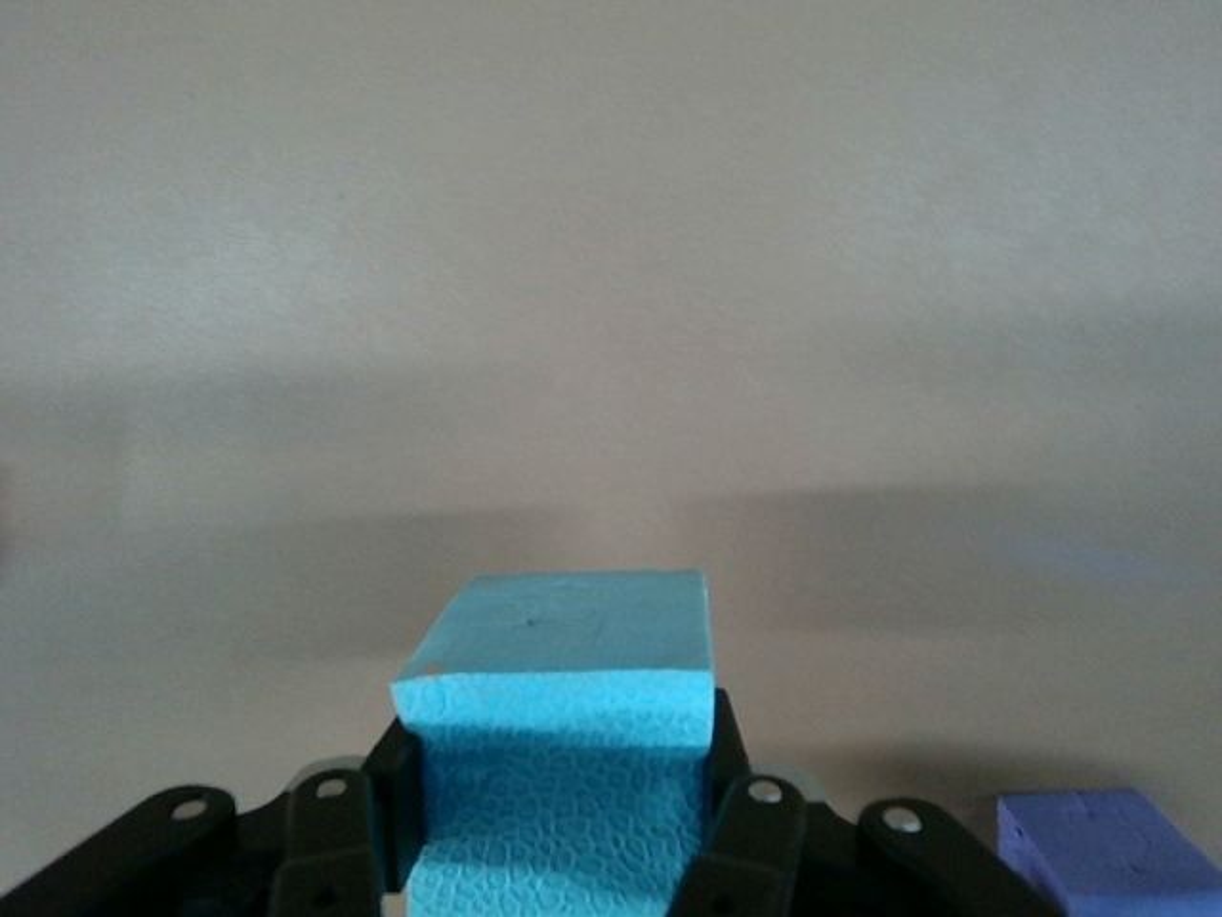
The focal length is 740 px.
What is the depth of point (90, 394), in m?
0.323
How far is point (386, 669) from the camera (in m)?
0.343
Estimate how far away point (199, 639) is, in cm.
34.5
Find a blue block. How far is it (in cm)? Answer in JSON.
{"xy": [554, 692], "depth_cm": 13.1}
